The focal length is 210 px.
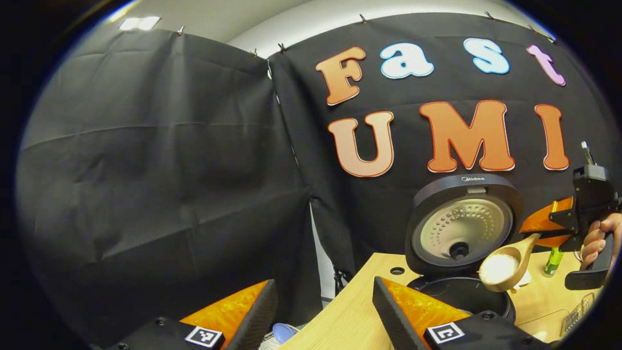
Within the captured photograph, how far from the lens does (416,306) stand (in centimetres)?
8.4

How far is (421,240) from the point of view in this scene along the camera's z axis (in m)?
0.326

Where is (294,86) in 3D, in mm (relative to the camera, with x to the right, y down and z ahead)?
(-98, -595, 1112)

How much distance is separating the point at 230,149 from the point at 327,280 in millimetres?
1058

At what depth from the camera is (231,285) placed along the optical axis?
62.7 cm

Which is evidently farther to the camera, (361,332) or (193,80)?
(193,80)

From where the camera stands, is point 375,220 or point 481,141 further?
point 375,220

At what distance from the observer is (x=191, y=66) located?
67.2 centimetres

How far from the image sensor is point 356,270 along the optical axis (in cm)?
111.5

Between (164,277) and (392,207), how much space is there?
951 mm

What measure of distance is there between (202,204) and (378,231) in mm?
802

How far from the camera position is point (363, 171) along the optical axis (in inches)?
36.59

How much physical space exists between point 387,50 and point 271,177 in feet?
2.949

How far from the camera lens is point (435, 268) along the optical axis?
12.75 inches

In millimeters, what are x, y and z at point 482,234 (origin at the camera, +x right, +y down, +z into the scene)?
(321, 115, 267)

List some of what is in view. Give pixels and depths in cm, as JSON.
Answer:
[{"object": "open rice cooker", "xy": [464, 247], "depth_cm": 29.0}]

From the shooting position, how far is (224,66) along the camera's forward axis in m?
0.842

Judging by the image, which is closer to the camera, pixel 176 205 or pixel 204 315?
pixel 204 315
